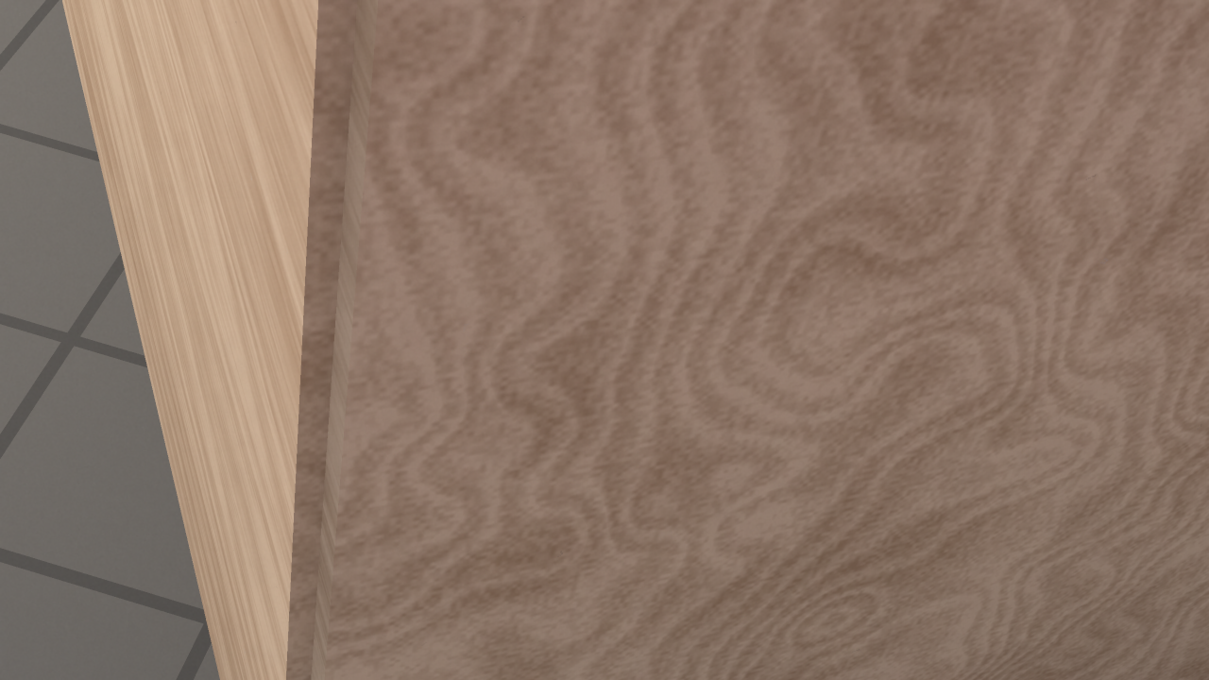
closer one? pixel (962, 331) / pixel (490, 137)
Pixel (490, 137)

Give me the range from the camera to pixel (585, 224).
6.8 inches

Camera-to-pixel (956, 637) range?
11.0 inches

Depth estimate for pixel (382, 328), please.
6.9 inches

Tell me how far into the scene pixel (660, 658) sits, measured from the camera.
9.8 inches

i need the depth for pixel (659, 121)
6.5 inches

